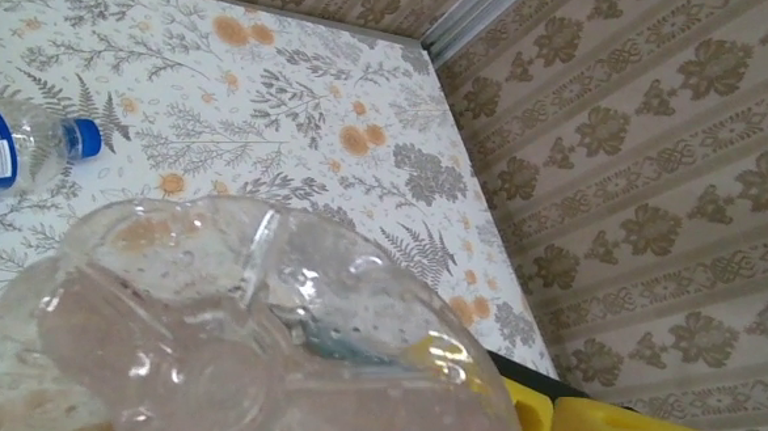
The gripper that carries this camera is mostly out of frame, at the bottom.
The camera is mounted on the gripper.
[INFO] the bottle at <3, 144> side relative to gripper (left/right): Left
[INFO] the bottle at <3, 144> along-axis offset from the gripper tips: 24.7 cm
